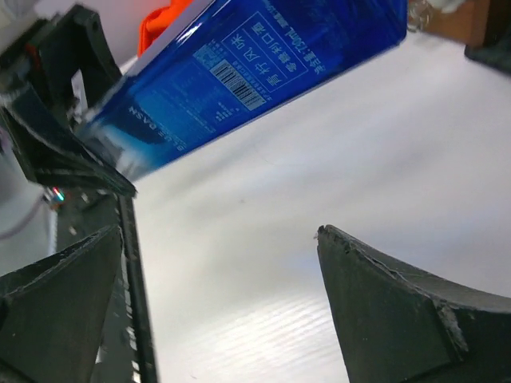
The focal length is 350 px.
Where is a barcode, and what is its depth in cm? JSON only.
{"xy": [224, 72], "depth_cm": 16.4}
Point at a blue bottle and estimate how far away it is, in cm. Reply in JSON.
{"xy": [245, 52], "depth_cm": 15.2}
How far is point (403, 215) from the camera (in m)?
0.304
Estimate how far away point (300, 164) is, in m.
0.386
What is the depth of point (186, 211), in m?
0.429
